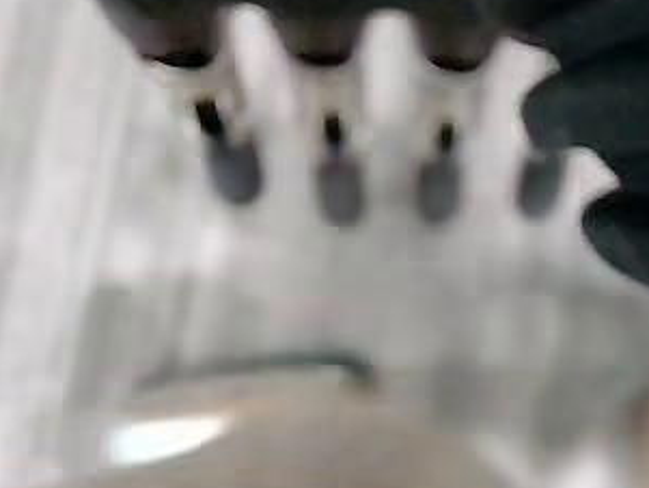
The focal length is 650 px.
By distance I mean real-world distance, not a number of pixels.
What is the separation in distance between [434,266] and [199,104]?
1.254 ft

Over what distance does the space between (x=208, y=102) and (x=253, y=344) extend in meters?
0.350

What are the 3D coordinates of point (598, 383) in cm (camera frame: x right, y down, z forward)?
(22.7, 11.4, 51.9)

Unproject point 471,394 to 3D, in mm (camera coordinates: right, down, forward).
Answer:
(117, 119, 504)

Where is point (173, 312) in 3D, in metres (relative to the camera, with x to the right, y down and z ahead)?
(-0.111, 0.051, 0.489)

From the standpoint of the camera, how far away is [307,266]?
506 millimetres

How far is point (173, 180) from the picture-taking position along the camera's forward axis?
50.7cm

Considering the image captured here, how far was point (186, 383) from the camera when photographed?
0.481m

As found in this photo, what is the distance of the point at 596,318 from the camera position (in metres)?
0.529

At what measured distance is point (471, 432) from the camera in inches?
19.64

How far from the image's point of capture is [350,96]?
6.53 inches

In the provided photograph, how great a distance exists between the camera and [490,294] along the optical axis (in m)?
0.520

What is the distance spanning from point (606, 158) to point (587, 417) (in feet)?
1.633

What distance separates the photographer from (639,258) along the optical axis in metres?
0.081

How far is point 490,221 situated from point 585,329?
0.119 metres

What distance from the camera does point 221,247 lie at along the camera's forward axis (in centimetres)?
50.1
